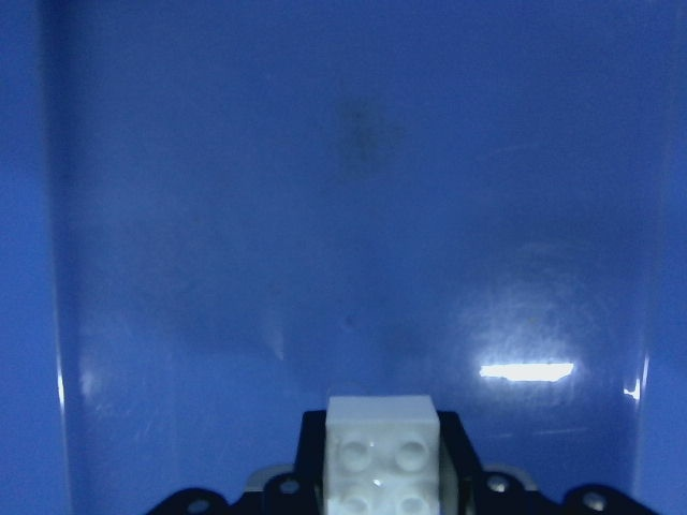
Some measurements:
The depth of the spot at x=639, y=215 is 17.9 centimeters.
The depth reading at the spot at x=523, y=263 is 18.2 centimeters.
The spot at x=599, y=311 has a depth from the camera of 18.4 centimeters.
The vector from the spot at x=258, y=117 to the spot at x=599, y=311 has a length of 14.3 centimeters.
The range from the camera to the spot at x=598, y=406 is 18.9 centimeters.
